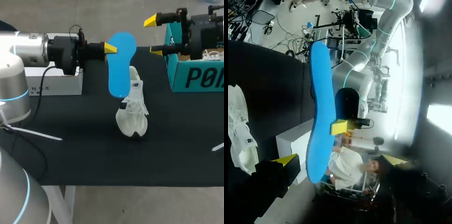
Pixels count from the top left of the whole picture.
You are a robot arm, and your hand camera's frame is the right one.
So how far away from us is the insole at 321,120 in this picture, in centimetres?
Approximately 16.7 centimetres.
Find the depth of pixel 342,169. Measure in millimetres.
Approximately 1326 millimetres.
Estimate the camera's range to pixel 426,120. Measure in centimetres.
Approximately 320.1 centimetres.
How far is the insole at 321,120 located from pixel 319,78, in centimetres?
Approximately 6.6 centimetres.
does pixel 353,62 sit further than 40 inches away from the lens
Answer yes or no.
No.
